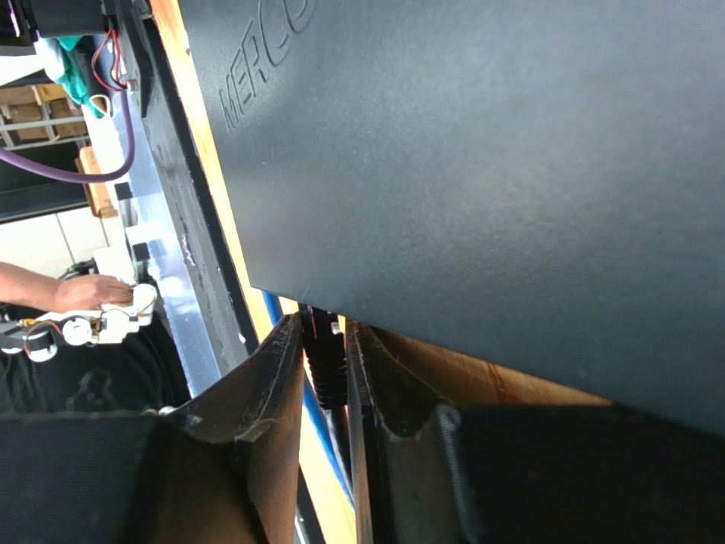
**depth of the dark plug near (325, 357)
Answer in mm. A rough figure will do.**
~135 mm.

**Not the pixel distance, the real one: how far is the dark plug near (325, 357) from the switch near (532, 170)? Answer in mm. A rough figure will do.**
~99 mm.

**Who's farther from the camera here, the spot at (444, 393) or the switch near (532, 170)?**
The spot at (444, 393).

